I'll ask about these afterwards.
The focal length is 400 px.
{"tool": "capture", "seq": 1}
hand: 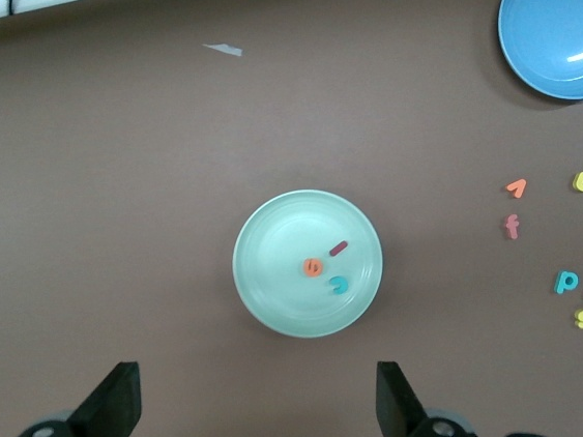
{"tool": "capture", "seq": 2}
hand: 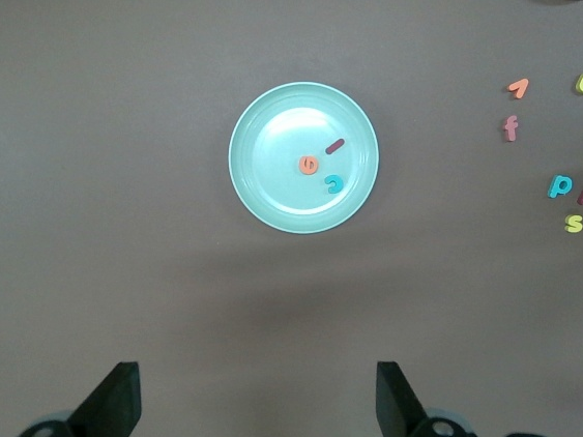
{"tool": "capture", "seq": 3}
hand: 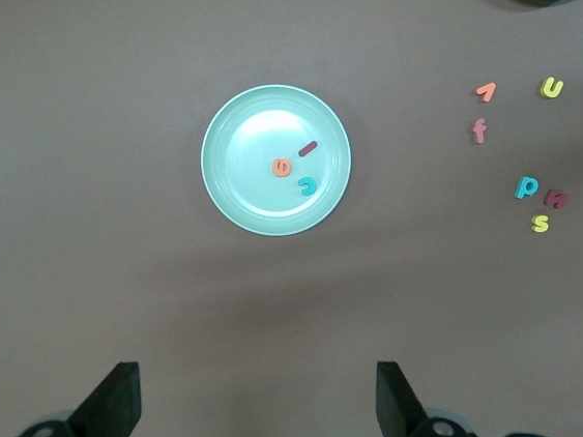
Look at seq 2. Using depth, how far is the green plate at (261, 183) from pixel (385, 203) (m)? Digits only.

0.175

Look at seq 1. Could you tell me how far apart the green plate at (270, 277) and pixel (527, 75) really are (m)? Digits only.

0.432

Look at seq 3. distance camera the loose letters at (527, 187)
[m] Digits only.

0.570

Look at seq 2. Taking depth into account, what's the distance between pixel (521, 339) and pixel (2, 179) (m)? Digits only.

0.787

